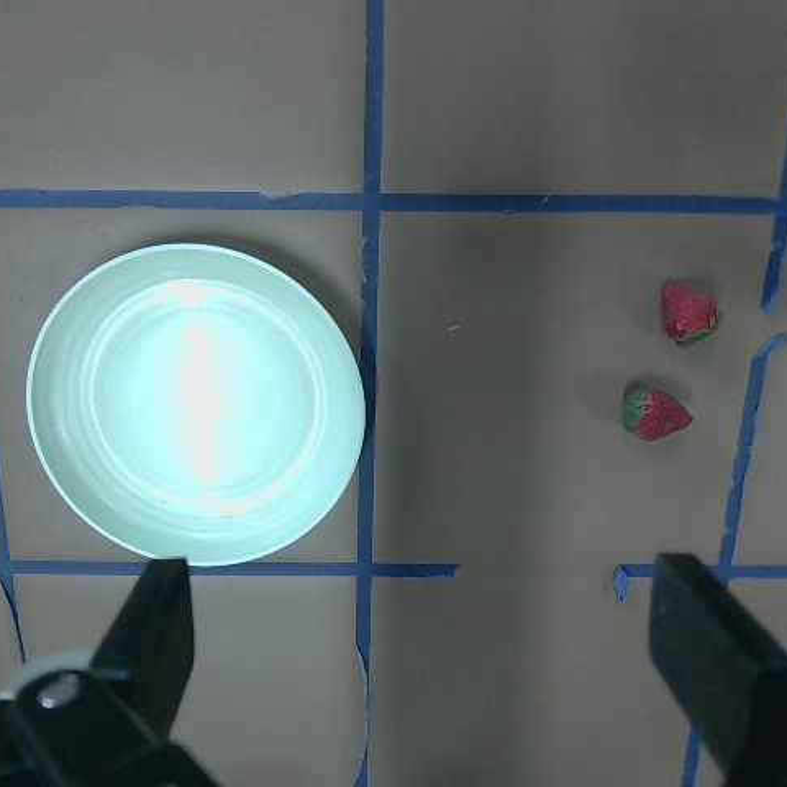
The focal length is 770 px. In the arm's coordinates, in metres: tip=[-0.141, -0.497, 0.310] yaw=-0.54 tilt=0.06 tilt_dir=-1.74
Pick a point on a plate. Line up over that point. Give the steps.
Plate: at (195, 402)
Spot straight below the gripper: (383, 321)
Error right in the picture ≈ -0.114 m
Error up in the picture ≈ -0.047 m
Picture right, in the arm's axes = (cos(yaw), sin(yaw)) = (cos(-0.54), sin(-0.54)) = (0.858, -0.514)
Picture up, in the arm's axes = (-sin(yaw), cos(yaw)) = (0.514, 0.858)
Move = error right · picture right + error up · picture up = -0.114 · (0.858, -0.514) + (-0.047) · (0.514, 0.858) = (-0.122, 0.018) m
Target = tip + move = (-0.141, -0.497) + (-0.122, 0.018) = (-0.263, -0.479) m
Distance to move = √((-0.122)² + 0.018²) = 0.123 m
Already lined up (within 0.02 m)? 0.123 ≥ 0.02, so no
